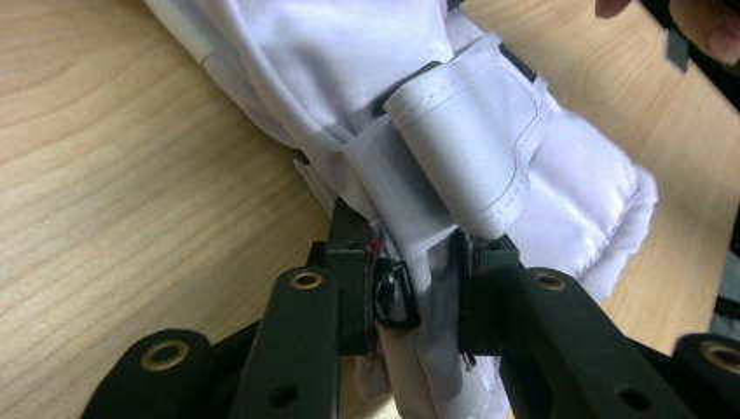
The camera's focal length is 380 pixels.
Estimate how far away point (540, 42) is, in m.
0.229
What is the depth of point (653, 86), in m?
0.265
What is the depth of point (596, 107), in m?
0.227
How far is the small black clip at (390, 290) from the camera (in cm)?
8.7
